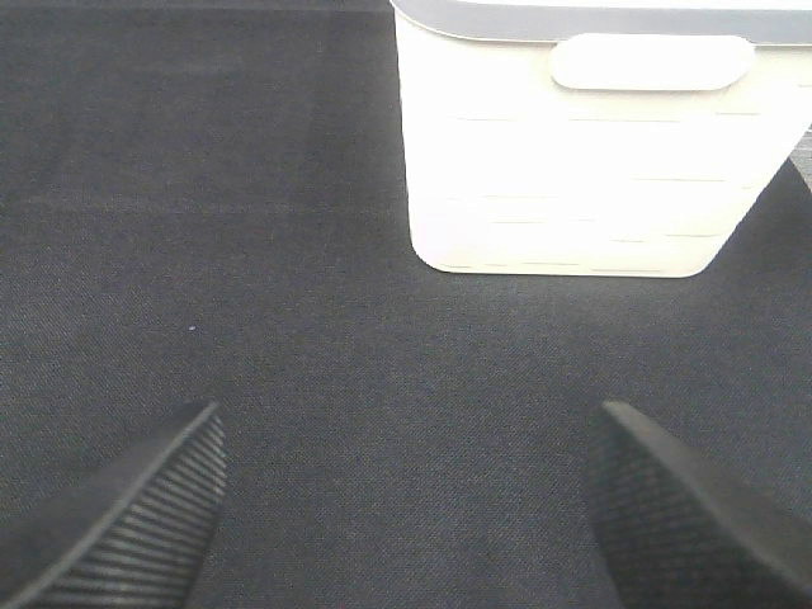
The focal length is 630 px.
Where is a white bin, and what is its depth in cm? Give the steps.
Pixel: (596, 152)
Edge pixels: (404, 138), (799, 138)
Size in the image = 799 - 404 = 395 px
Actual size ~ 21.0 cm
Distance = focal length * actual size / size in the image = 630 * 21.0 / 395 = 33.5 cm
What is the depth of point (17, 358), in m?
0.41
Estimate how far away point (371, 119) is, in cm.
56.3
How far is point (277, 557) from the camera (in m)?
0.33
